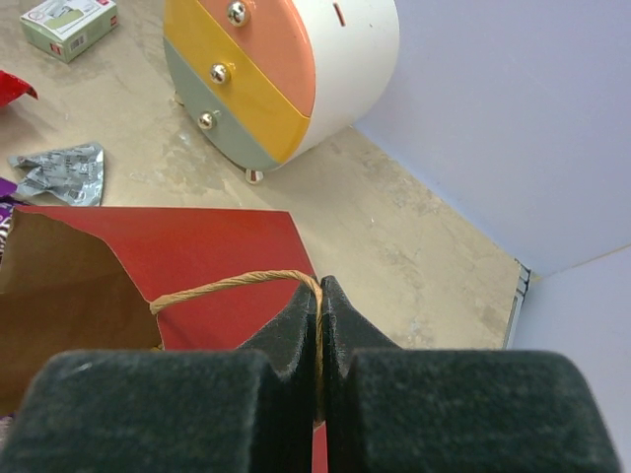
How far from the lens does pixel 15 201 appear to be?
0.396 meters

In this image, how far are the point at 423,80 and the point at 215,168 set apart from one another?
337 millimetres

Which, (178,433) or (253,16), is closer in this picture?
(178,433)

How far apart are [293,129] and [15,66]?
0.365 m

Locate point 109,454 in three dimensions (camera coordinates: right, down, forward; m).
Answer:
(-0.016, 0.016, 0.029)

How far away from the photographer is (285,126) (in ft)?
1.345

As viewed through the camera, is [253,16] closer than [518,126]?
Yes

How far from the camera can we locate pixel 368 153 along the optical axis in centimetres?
66.8

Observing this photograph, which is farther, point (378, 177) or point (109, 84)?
point (378, 177)

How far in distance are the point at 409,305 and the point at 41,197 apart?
1.575 ft

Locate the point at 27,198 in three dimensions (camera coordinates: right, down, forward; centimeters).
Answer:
(-31.0, -4.5, 40.1)

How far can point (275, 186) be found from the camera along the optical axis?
55.7 centimetres

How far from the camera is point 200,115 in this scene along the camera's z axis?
1.564ft

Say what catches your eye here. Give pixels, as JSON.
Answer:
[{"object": "handle", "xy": [218, 286]}]

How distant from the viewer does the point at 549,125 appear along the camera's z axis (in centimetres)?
54.0

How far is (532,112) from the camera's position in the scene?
1.768 ft

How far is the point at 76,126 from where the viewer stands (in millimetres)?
470

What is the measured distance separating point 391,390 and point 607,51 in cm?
58.5
